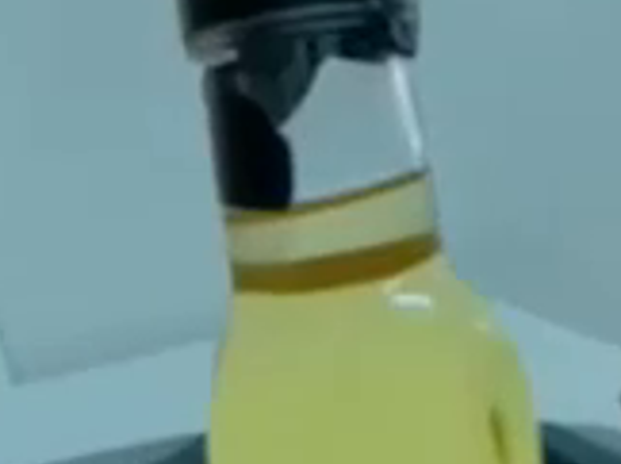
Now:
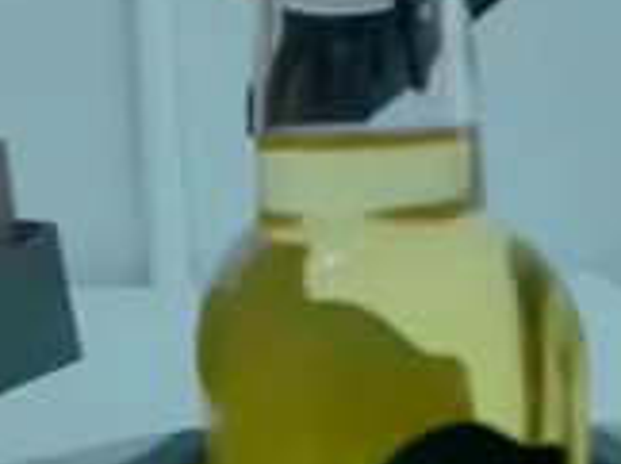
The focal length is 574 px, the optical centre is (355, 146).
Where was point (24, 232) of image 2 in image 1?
out of view
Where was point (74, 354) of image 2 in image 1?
out of view
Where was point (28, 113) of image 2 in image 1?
out of view
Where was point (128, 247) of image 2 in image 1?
out of view
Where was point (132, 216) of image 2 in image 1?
out of view
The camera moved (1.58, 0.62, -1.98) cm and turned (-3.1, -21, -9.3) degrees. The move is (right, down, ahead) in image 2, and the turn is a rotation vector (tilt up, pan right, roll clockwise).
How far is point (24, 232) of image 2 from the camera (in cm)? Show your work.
Same point in image 1: out of view, so can't triangulate
Depth by eye ~ 38.1 cm
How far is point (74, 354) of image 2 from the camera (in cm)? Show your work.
Same point in image 1: out of view, so can't triangulate
Depth by eye ~ 36.5 cm
